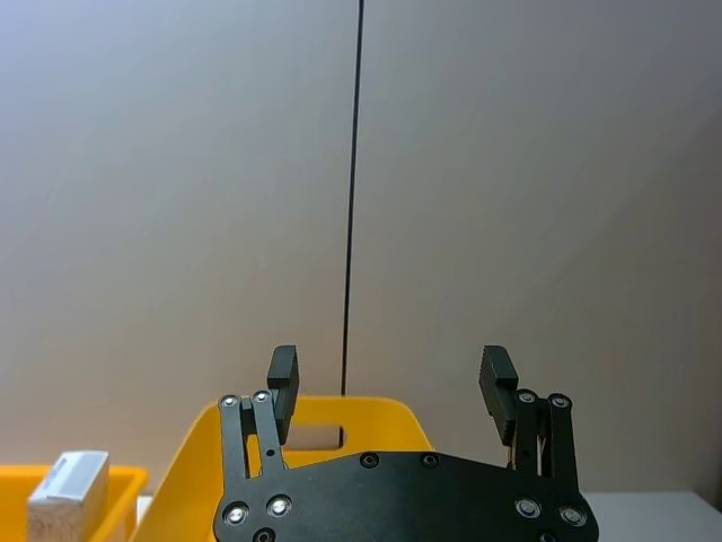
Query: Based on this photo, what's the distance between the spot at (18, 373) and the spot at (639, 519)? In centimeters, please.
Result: 66.4 cm
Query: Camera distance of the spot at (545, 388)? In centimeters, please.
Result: 48.5 cm
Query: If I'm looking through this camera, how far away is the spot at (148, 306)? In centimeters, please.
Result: 43.9 cm
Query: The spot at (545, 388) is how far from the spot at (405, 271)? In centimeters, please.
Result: 20.6 cm
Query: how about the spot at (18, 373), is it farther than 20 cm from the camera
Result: Yes
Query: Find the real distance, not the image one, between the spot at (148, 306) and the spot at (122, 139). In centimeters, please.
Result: 16.2 cm
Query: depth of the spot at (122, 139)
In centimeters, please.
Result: 41.3 cm
